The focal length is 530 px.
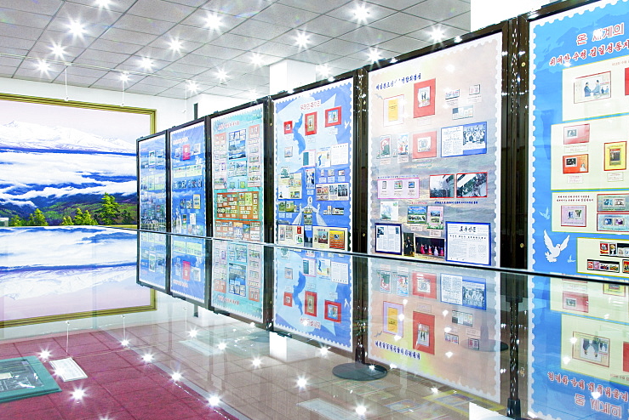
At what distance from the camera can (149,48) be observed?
1056 centimetres

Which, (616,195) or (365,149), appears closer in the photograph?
(616,195)

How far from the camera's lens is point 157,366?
138 centimetres

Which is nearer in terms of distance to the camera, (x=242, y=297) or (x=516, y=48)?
(x=242, y=297)

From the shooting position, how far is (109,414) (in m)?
1.02

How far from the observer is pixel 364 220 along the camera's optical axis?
5.87 metres

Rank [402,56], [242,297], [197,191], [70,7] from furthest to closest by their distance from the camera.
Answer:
[197,191], [70,7], [402,56], [242,297]

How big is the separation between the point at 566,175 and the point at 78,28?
863 centimetres

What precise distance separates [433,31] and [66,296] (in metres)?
8.17

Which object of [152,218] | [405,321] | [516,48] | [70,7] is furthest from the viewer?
[152,218]

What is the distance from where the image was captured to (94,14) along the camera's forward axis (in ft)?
28.2

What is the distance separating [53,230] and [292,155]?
27.7ft

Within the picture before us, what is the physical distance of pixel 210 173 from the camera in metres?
9.34

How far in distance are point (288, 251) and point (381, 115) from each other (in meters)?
1.97

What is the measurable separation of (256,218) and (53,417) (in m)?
6.94

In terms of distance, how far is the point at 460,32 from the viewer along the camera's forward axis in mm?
9327

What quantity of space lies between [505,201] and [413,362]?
10.2ft

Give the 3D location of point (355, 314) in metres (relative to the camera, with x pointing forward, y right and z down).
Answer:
(2.31, 0.18, 0.46)

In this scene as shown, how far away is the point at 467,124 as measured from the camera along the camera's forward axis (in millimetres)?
4658

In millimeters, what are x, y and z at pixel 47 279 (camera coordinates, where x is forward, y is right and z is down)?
(3477, -1740, 453)

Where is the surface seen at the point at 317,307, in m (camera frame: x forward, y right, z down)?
(2.54, 0.02, 0.47)

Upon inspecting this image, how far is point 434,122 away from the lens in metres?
5.01

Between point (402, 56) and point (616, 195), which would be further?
point (402, 56)
